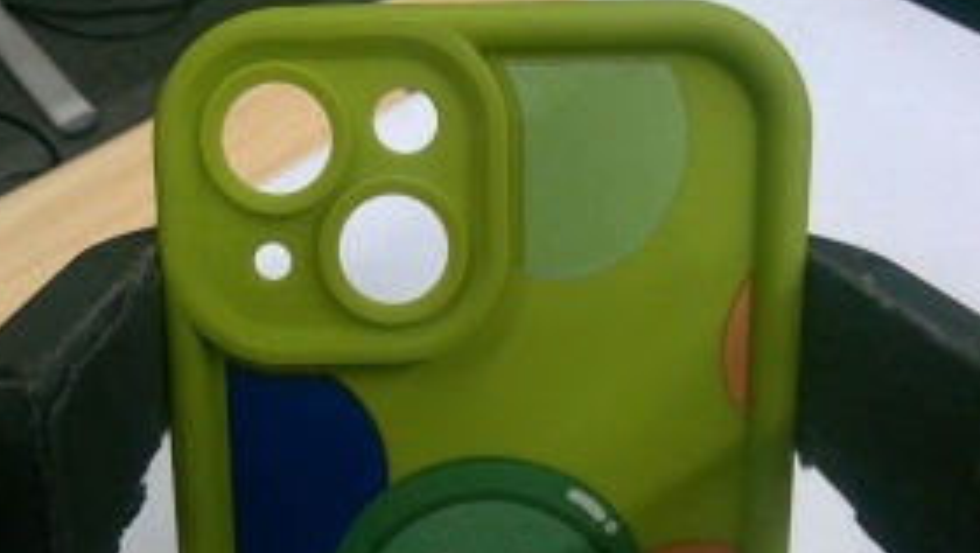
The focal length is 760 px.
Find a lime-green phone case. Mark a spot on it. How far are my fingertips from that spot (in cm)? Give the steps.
Where the fingertips would meet: at (470, 275), depth ≈ 11.4 cm
Lime-green phone case: at (484, 302), depth ≈ 7.7 cm
Ahead = object depth - fingertip depth = 7.7 - 11.4 = -3.7 cm
Right of the fingertips ≈ -0.2 cm
Down from the fingertips ≈ 0.0 cm
Total distance = sqrt(ahead^2 + right^2 + down^2) = sqrt((-3.7)^2 + (-0.2)^2 + 0.0^2) = 3.7 cm
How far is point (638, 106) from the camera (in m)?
0.077
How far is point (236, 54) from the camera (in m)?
0.075
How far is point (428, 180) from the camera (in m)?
0.078
